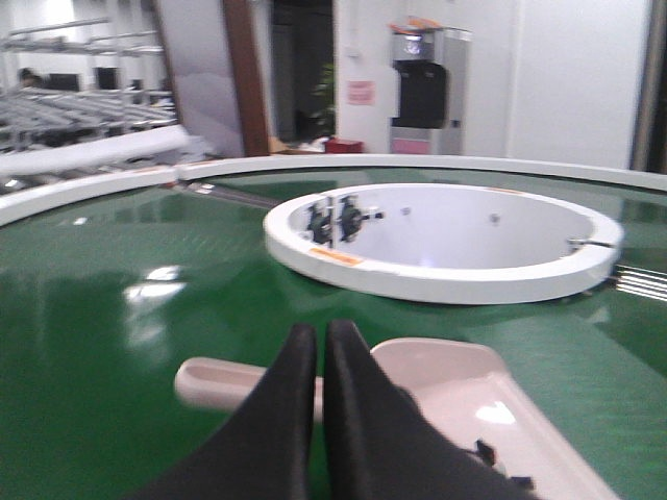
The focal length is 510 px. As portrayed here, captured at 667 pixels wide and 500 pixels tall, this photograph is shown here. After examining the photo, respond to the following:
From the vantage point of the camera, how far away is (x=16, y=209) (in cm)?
100.8

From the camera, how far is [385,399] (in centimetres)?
8.9

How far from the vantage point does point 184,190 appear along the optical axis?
1.29 meters

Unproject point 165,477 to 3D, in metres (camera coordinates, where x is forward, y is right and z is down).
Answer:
(0.067, -0.020, 0.032)

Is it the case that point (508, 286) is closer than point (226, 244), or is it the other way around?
point (508, 286)

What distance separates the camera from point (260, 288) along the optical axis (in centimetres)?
68.7

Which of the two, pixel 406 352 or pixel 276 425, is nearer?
pixel 276 425

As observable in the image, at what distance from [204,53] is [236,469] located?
2126 millimetres

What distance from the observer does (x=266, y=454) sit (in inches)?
2.89

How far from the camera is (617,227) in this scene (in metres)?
0.85

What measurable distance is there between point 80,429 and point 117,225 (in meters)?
0.62

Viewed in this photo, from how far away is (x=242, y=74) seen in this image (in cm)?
196.6

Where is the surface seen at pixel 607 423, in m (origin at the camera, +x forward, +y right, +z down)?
(0.422, 0.234, 0.160)

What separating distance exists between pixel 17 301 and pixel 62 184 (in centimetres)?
56.4

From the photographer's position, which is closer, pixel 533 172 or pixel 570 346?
pixel 570 346

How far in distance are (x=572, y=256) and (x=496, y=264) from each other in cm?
43.3

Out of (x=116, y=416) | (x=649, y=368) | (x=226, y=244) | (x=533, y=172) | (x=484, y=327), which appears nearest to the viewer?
(x=116, y=416)

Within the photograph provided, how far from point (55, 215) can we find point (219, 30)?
1.12 meters

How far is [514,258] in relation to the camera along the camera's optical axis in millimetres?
1106

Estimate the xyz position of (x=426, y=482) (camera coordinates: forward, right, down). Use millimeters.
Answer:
(66, 14, 33)

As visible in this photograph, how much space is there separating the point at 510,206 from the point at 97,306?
0.86 meters

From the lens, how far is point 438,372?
0.47 metres

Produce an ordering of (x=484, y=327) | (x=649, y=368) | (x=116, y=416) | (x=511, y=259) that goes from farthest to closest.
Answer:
(x=511, y=259) → (x=484, y=327) → (x=649, y=368) → (x=116, y=416)
